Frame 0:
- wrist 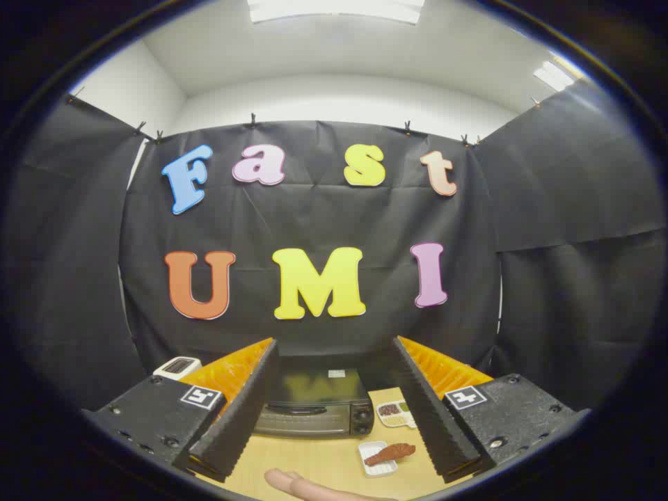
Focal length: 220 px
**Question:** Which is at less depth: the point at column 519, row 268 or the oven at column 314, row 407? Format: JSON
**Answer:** {"answer": "oven at column 314, row 407"}

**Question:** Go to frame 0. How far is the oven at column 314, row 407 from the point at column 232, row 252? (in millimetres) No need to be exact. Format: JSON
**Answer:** {"answer_mm": 671}

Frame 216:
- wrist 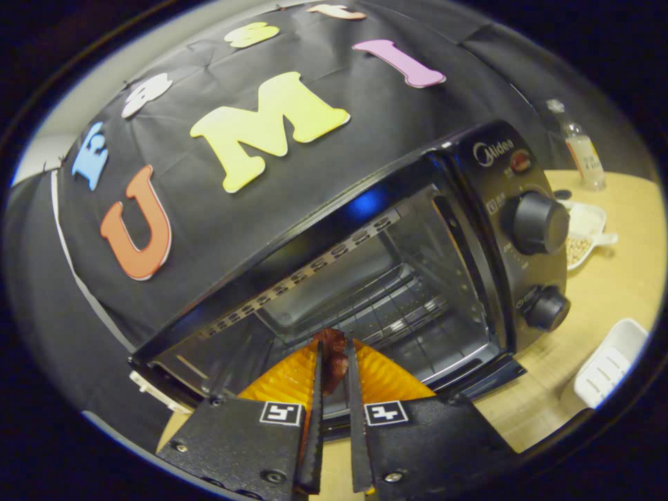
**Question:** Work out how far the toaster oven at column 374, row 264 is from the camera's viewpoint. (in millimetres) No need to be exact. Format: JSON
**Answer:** {"answer_mm": 316}

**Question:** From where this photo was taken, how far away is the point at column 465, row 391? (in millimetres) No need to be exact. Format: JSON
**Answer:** {"answer_mm": 111}

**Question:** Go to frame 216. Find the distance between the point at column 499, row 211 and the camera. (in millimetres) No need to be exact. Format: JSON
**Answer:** {"answer_mm": 78}

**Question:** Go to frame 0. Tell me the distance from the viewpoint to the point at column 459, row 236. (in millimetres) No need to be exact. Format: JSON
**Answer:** {"answer_mm": 928}

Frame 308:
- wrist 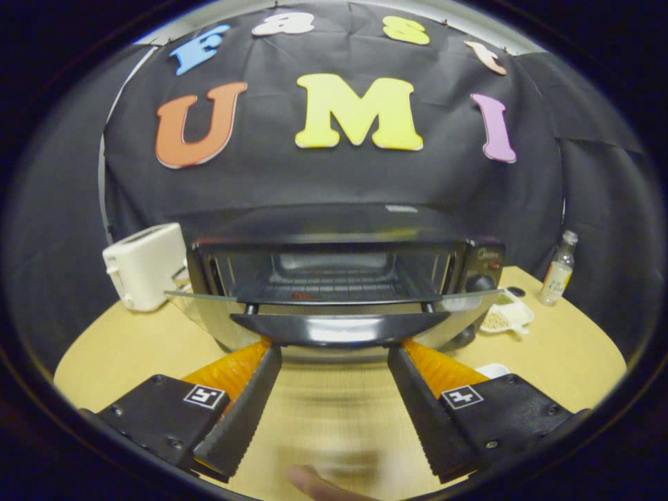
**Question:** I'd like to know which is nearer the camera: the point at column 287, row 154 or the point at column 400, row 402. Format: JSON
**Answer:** {"answer": "point at column 400, row 402"}

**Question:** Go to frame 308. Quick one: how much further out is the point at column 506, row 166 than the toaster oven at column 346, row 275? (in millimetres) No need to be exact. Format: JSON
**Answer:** {"answer_mm": 127}

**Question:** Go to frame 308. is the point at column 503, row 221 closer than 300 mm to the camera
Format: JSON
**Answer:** {"answer": false}

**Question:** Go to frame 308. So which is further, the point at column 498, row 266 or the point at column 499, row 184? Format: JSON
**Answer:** {"answer": "point at column 499, row 184"}

